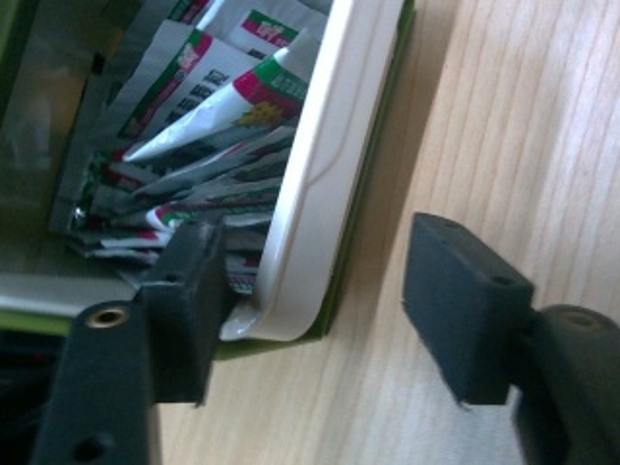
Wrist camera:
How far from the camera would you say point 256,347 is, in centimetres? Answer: 10.4 cm.
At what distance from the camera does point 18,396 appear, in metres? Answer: 0.062 m.
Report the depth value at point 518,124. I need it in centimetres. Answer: 13.0 cm.
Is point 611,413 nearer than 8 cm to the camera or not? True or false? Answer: True.
